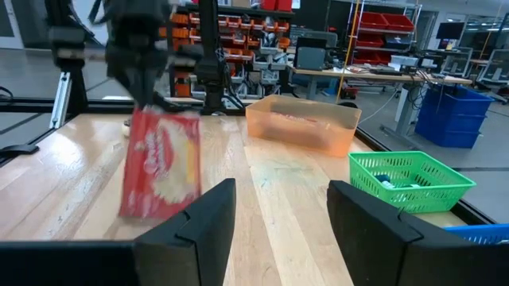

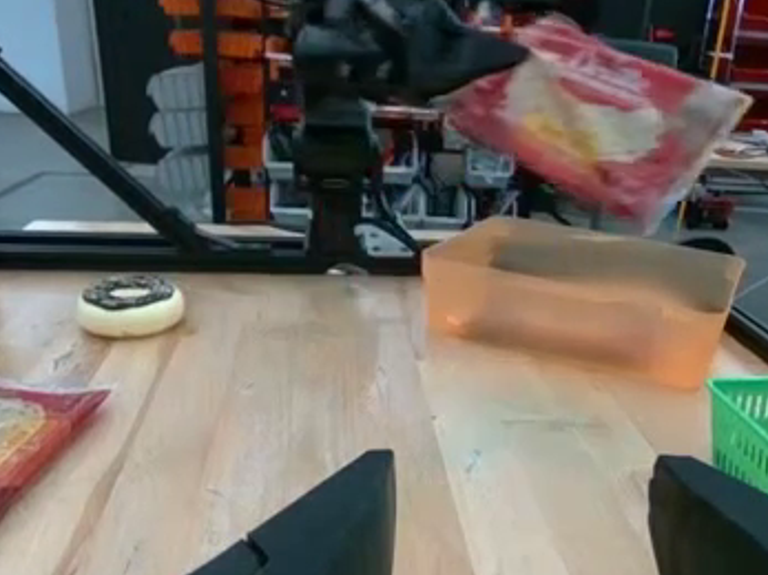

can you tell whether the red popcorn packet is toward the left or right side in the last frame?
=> right
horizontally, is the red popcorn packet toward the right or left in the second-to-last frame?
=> left
